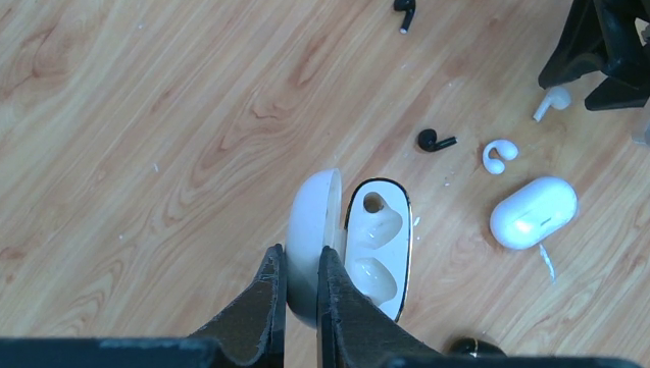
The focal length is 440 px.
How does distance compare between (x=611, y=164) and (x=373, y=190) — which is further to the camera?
(x=611, y=164)

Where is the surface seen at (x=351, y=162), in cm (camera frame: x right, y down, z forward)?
(2.1, -1.7, 36.3)

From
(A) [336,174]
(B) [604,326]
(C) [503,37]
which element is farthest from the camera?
(C) [503,37]

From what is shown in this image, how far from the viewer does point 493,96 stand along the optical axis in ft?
1.204

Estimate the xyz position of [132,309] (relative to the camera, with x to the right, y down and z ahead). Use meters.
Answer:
(-0.159, 0.103, 0.351)

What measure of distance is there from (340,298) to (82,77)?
1.220 ft

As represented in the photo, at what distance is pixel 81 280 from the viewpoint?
0.355 m

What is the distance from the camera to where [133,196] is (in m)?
0.363

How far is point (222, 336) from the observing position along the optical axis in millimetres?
75

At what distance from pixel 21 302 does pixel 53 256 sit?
47 millimetres

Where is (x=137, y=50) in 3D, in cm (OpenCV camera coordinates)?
(-16.3, -11.6, 38.0)

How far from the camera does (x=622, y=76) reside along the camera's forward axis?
0.807 feet

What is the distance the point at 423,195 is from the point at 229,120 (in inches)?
6.76

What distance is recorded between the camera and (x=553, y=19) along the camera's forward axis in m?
0.374

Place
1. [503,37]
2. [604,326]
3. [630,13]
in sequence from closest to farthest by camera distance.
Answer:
1. [630,13]
2. [604,326]
3. [503,37]

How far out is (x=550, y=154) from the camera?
1.179ft

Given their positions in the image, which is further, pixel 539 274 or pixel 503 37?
pixel 503 37

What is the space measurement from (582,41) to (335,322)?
11.70 inches

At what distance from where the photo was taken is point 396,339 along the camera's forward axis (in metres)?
0.076

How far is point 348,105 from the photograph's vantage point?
0.369 meters

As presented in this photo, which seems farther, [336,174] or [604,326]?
[604,326]

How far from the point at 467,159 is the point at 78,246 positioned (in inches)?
12.99

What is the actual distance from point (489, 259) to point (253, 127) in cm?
21.8
